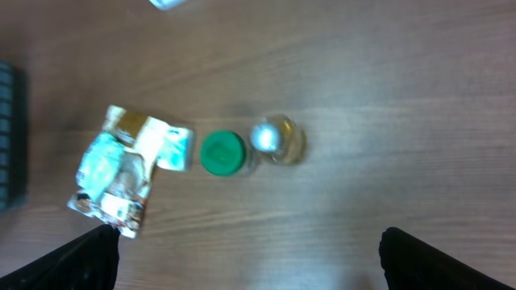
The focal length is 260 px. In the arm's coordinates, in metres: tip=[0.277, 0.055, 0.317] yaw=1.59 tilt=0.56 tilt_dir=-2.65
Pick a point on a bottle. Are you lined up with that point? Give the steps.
Bottle: at (278, 139)
Where the gripper would land: (313, 178)
Gap right in the image ≈ -0.025 m
Gap up in the image ≈ 0.049 m
Image right, in the arm's axes = (cos(yaw), sin(yaw)) = (cos(1.59), sin(1.59)) = (-0.019, 1.000)
Image up, in the arm's axes = (-sin(yaw), cos(yaw)) = (-1.000, -0.019)
Move = gap right * image right + gap up * image up = -0.025 * (-0.019, 1.000) + 0.049 * (-1.000, -0.019) = (-0.049, -0.026) m
Target = tip + move = (0.277, 0.055) + (-0.049, -0.026) = (0.228, 0.029) m
Length of the move = sqrt((-0.049)^2 + (-0.026)^2) = 0.055 m
Lined up (within 0.02 m)? 0.055 >= 0.02, so no
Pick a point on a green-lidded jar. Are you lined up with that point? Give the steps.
Green-lidded jar: at (228, 157)
Where the gripper would land: (313, 178)
Gap right in the image ≈ -0.111 m
Gap up in the image ≈ 0.032 m
Image right, in the arm's axes = (cos(yaw), sin(yaw)) = (cos(1.59), sin(1.59)) = (-0.019, 1.000)
Image up, in the arm's axes = (-sin(yaw), cos(yaw)) = (-1.000, -0.019)
Move = gap right * image right + gap up * image up = -0.111 * (-0.019, 1.000) + 0.032 * (-1.000, -0.019) = (-0.030, -0.112) m
Target = tip + move = (0.277, 0.055) + (-0.030, -0.112) = (0.247, -0.057) m
Length of the move = sqrt((-0.030)^2 + (-0.112)^2) = 0.116 m
Lined up (within 0.02 m)? 0.116 >= 0.02, so no
